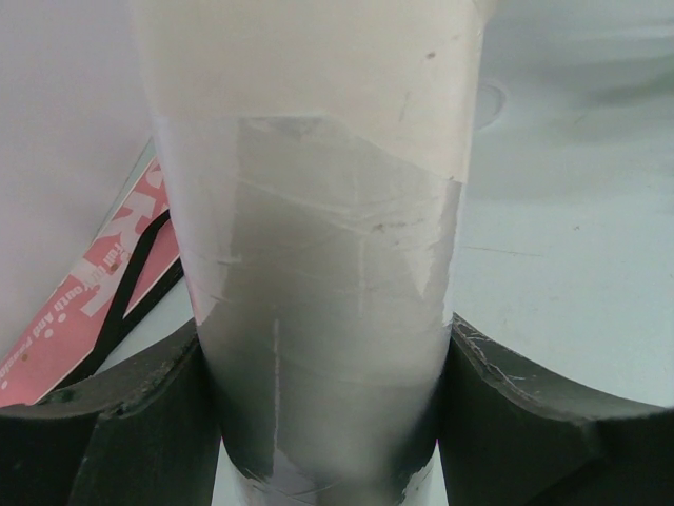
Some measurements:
- the depth at point <146, 273>?
A) 33 centimetres
B) 56 centimetres
- B) 56 centimetres
- the depth at the tube near <313, 158>?
A) 15 centimetres
B) 7 centimetres
- B) 7 centimetres
- the depth at point <264, 344>?
A) 9 centimetres
B) 5 centimetres
- A) 9 centimetres
